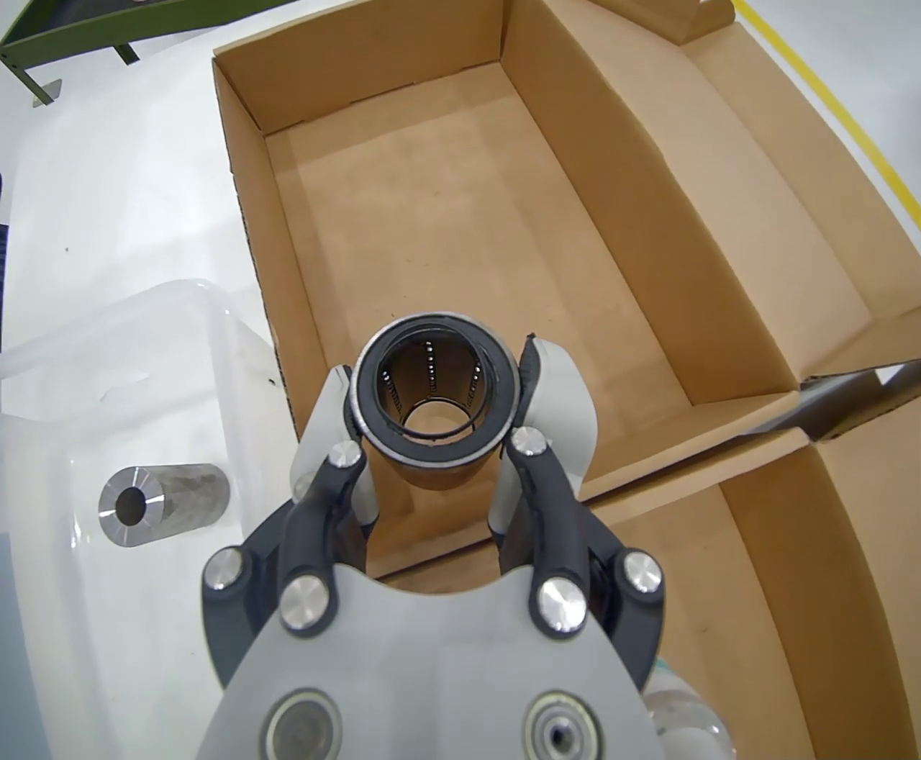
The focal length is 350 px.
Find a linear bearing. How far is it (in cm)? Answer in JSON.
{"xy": [438, 452], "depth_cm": 9.7}
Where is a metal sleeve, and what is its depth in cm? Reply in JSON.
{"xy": [162, 504], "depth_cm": 15.5}
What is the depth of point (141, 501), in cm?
16.0
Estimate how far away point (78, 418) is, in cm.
21.0
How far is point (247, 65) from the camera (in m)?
0.210
